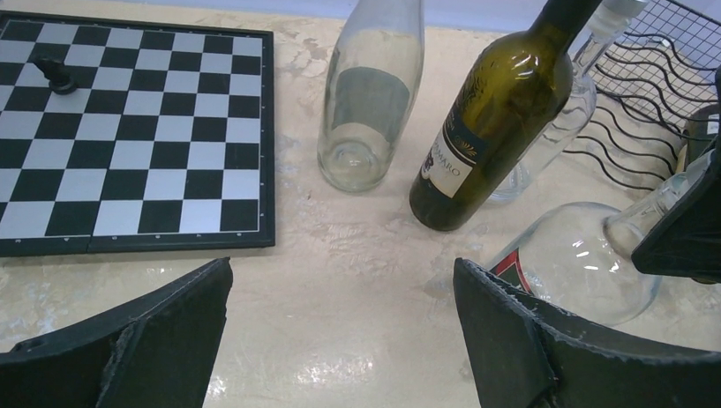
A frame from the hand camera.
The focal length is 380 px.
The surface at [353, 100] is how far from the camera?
31.4cm.

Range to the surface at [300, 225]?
39.5cm.

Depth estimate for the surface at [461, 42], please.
61.2cm.

